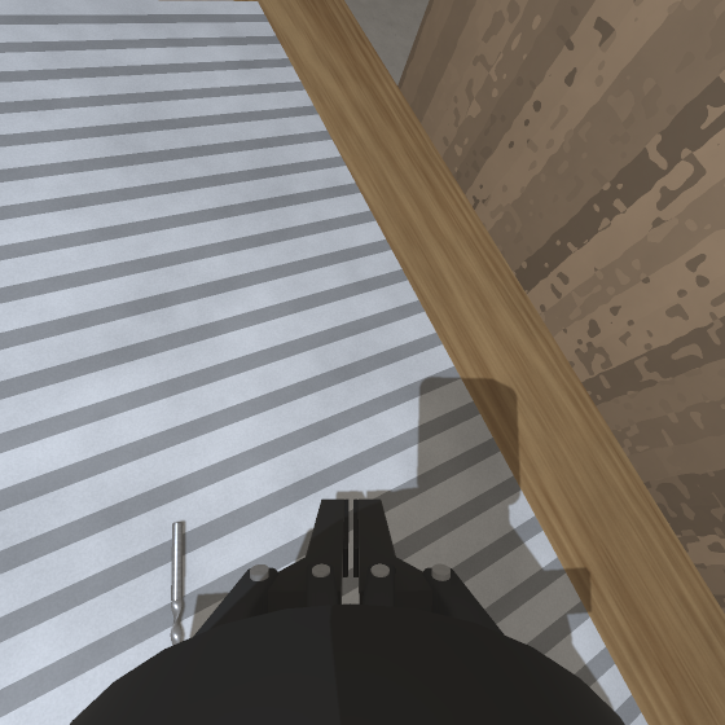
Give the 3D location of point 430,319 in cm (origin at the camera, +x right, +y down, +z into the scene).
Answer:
(3.4, -2.2, 22.1)

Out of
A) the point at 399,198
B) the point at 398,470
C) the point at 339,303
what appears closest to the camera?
the point at 398,470

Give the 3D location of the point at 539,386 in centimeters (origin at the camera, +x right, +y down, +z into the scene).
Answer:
(9.0, 1.2, 22.4)

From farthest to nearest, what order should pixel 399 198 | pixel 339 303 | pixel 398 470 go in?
pixel 399 198 > pixel 339 303 > pixel 398 470

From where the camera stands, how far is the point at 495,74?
1.846 ft

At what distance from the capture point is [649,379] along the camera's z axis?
0.518 meters

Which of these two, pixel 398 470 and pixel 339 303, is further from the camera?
pixel 339 303

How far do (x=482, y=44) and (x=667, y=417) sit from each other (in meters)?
0.516

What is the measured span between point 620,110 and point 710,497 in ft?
1.426

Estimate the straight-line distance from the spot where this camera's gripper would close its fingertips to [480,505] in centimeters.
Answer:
6.9

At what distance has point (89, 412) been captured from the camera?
163 mm

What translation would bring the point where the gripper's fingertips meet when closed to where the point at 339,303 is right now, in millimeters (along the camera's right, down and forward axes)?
(-7, -80, 57)

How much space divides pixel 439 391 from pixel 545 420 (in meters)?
0.057

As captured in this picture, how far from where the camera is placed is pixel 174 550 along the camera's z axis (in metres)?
0.151

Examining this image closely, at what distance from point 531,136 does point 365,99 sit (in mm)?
368

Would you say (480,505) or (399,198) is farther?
(399,198)

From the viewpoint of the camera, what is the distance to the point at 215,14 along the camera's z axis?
26.0 centimetres

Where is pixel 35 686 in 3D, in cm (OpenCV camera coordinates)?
(-9.8, 9.7, 13.2)

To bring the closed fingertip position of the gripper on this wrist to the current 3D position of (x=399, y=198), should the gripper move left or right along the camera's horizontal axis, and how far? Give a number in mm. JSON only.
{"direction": "right", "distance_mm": 24}

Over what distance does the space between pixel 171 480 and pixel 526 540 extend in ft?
0.487

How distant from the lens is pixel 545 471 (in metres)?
0.207

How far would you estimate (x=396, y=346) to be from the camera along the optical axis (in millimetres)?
210

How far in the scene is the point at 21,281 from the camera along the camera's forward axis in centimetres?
17.4

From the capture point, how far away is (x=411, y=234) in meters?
0.238

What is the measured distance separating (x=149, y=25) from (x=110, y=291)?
0.553 ft
